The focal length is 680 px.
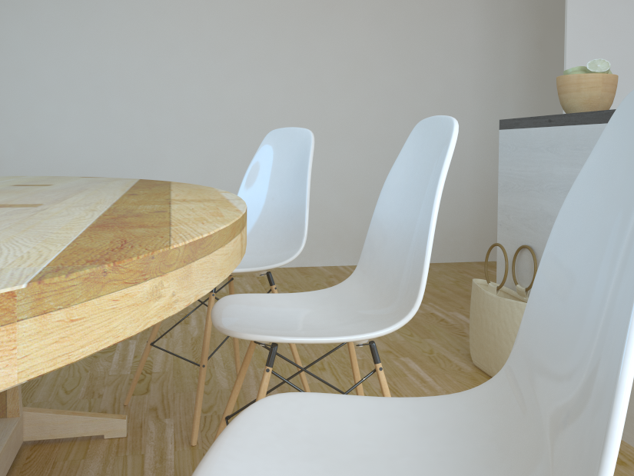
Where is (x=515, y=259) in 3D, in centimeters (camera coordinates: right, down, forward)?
(74, 8, 254)

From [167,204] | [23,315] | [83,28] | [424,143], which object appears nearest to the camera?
[23,315]

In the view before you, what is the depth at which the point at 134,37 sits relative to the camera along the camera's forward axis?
4.42m

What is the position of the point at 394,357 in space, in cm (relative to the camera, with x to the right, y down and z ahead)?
(31, 47, 277)

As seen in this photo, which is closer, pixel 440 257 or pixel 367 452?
pixel 367 452

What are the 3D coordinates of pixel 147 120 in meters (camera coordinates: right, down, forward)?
(-1.13, -0.78, 4.50)

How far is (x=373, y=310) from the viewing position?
1.53 meters

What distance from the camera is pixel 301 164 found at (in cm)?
224

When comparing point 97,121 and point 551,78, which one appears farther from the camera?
point 551,78

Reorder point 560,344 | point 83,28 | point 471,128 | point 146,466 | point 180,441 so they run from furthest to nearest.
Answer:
point 471,128 → point 83,28 → point 180,441 → point 146,466 → point 560,344

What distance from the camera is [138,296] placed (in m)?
0.60

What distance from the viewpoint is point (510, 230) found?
8.49ft

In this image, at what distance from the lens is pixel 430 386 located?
2434 mm

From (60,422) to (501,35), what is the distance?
4.16m

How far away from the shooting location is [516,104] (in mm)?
5038

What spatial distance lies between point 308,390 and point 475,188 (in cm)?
318

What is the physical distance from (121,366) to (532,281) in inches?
61.0

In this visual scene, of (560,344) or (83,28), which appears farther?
(83,28)

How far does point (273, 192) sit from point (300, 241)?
275 millimetres

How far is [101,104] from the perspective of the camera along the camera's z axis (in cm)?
443

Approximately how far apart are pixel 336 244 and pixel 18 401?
10.4 ft

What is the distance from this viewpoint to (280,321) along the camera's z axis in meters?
1.50

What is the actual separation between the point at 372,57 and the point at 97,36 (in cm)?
187
